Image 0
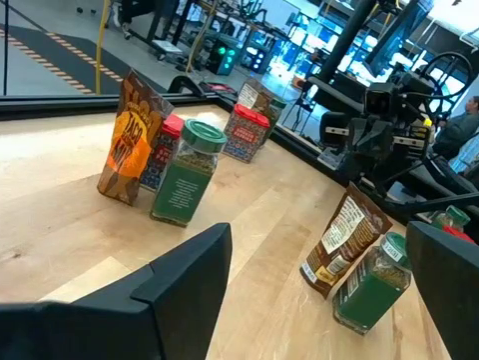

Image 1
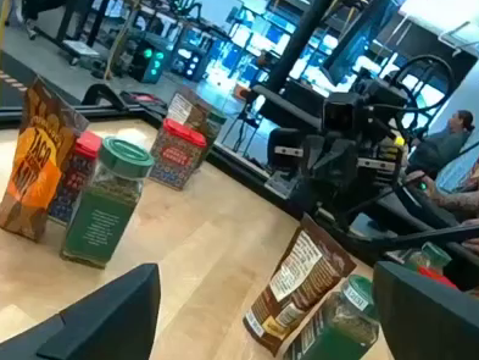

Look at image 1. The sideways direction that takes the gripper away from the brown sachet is left.
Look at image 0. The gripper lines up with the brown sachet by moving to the right.
